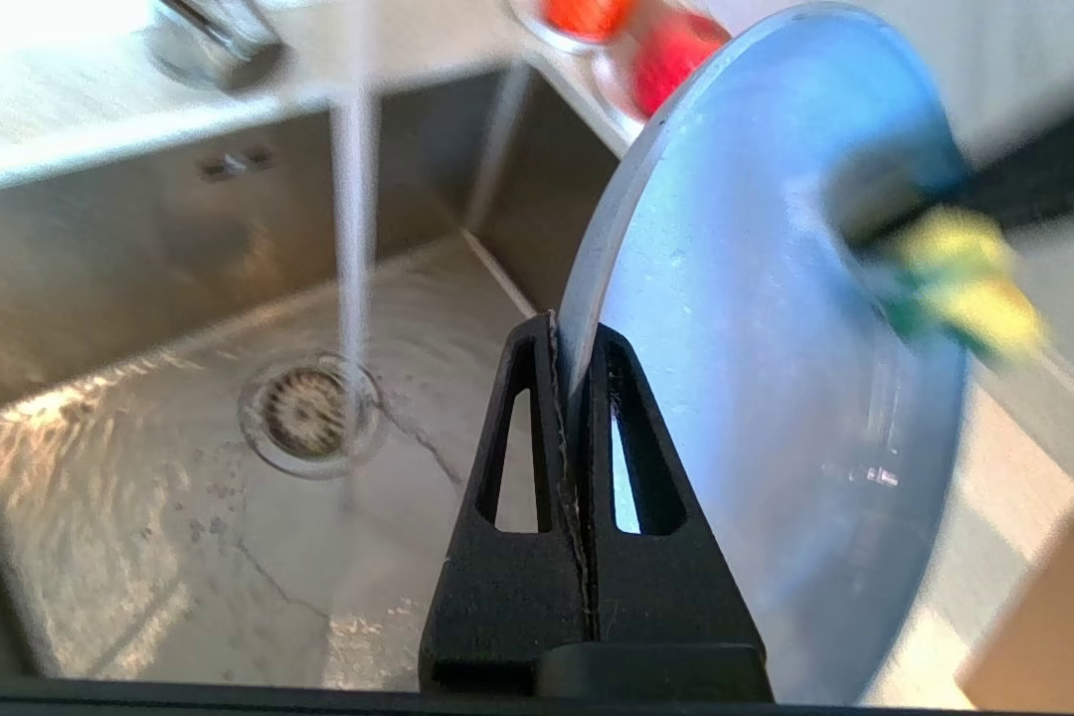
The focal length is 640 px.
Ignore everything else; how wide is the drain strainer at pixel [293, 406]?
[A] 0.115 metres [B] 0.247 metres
A
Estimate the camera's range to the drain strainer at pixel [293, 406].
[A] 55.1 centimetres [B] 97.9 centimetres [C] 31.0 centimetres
A
